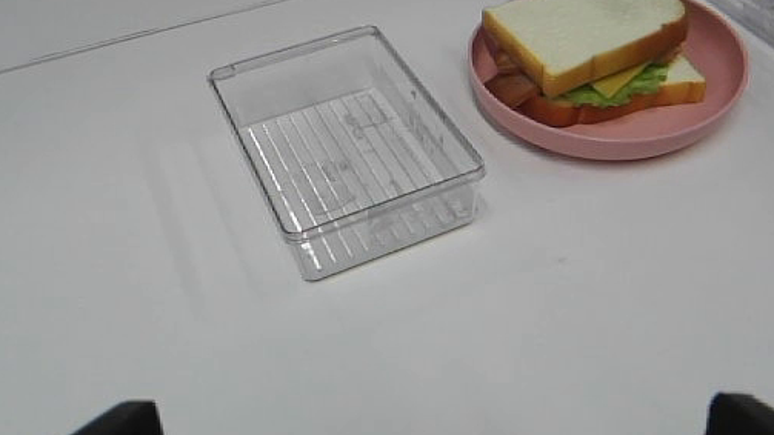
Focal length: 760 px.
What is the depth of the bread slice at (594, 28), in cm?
58.1
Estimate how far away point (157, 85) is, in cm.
62.6
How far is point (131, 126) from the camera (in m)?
0.592
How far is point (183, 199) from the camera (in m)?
0.535
